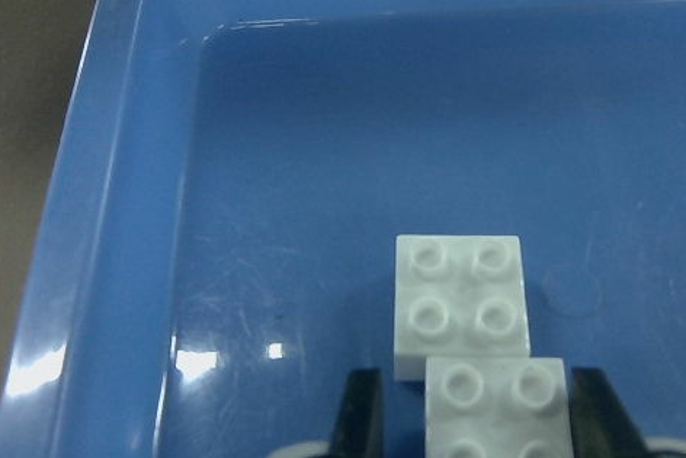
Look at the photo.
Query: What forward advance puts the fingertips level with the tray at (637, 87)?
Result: That'd be 0.083 metres.
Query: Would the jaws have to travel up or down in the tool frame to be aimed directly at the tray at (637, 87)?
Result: Move the gripper up.
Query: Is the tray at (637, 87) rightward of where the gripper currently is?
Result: Yes.
